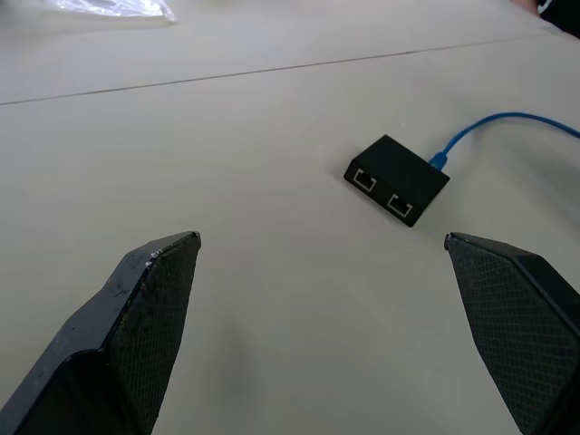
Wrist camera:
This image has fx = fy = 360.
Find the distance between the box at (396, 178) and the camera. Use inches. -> The box at (396, 178) sits about 8.8 inches away.
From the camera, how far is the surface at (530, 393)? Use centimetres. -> Roughly 6.5 centimetres from the viewpoint.
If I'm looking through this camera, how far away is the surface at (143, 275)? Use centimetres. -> Around 6.8 centimetres.
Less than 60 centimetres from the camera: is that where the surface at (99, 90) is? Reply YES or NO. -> YES
